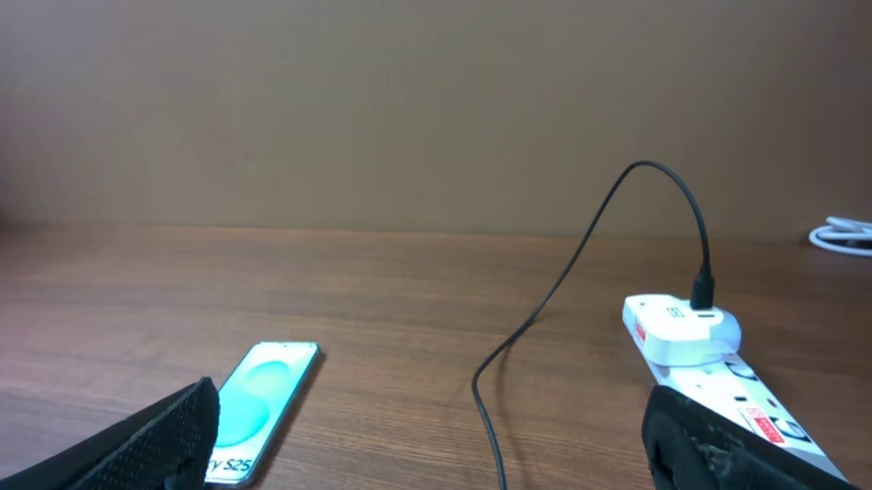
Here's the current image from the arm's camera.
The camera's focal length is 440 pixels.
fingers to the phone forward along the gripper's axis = 20.9 centimetres.
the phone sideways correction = 14.5 centimetres to the left.
